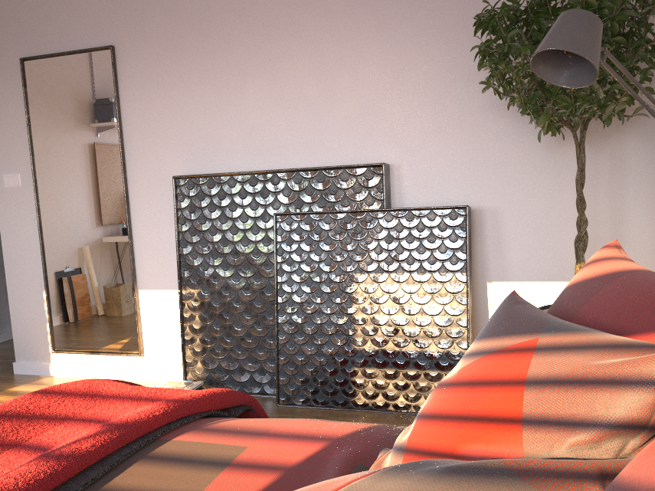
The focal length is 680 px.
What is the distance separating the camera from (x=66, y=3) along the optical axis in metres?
4.10

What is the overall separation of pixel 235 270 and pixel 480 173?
143 centimetres

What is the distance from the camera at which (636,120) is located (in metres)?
3.10

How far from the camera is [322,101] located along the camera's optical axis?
11.9 ft

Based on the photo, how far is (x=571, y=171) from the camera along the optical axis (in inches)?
127

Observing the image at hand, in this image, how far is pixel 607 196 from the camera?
3.17 metres

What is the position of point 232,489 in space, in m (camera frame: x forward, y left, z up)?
(1.41, 0.20, -0.51)

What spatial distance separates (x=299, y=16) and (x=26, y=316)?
263cm

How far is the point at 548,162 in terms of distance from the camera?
3248 millimetres

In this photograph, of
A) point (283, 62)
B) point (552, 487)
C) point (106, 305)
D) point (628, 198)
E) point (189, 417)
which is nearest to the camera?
point (552, 487)

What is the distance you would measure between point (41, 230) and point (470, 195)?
271 cm

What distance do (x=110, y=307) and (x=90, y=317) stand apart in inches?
6.9

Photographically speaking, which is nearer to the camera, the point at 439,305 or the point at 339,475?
the point at 339,475

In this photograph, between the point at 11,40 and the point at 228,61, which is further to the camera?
the point at 11,40

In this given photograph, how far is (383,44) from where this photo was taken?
3468mm

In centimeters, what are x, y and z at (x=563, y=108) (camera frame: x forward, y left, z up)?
(269, -94, 54)

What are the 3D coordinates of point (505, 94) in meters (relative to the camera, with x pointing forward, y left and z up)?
(2.79, -0.73, 0.62)

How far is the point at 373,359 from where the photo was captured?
3399 mm

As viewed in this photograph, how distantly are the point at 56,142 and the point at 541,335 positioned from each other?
3701 millimetres

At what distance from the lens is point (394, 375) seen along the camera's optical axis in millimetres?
3361

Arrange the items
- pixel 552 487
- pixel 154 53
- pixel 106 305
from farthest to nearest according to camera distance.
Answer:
pixel 106 305
pixel 154 53
pixel 552 487

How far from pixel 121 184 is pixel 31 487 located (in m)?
2.98

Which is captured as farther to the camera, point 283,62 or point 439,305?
point 283,62
